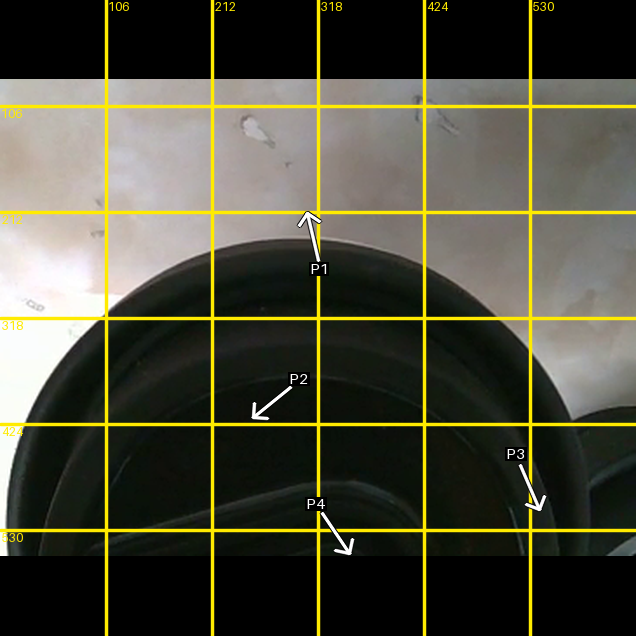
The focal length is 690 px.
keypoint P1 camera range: 20.8 cm
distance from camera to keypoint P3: 8.9 cm
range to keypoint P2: 8.7 cm
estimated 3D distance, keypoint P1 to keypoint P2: 12.8 cm
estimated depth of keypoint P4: 8.6 cm
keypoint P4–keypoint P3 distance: 2.5 cm
